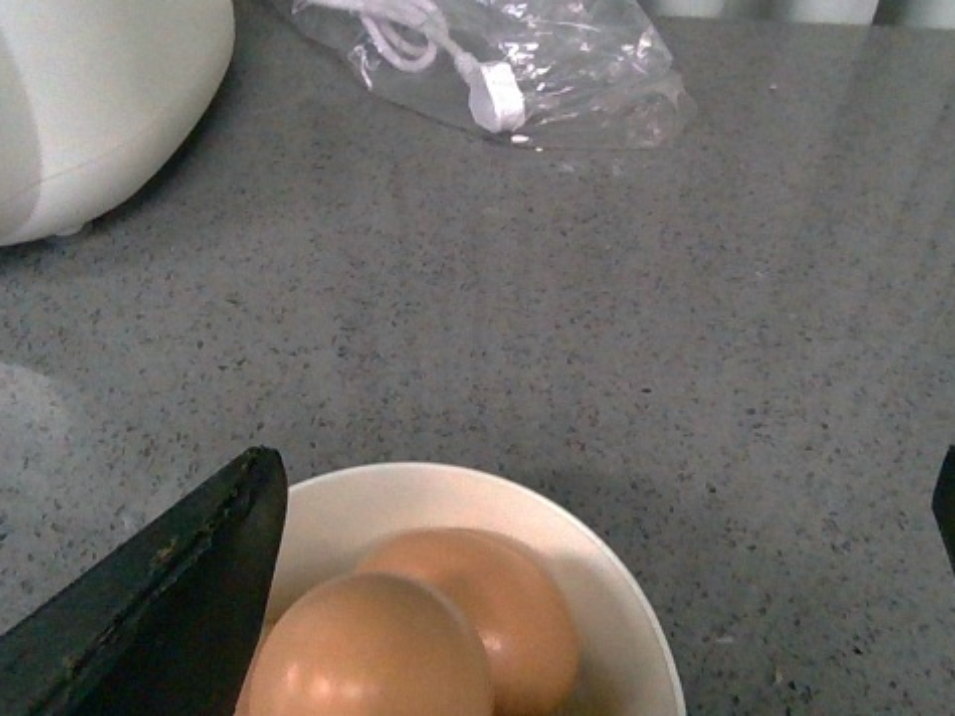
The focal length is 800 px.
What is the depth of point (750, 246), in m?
0.342
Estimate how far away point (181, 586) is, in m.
0.078
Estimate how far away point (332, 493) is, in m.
0.190
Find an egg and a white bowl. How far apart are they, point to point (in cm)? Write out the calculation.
Egg: pixel (493, 574), depth ≈ 18.1 cm
White bowl: pixel (622, 714), depth ≈ 16.9 cm
Gap in the image plane ≈ 3.8 cm
Depth gap = 18.1 - 16.9 = 1.2 cm
Total distance = √(gap in the image plane² + depth gap²) = √(3.8² + 1.2²) = 4.0 cm
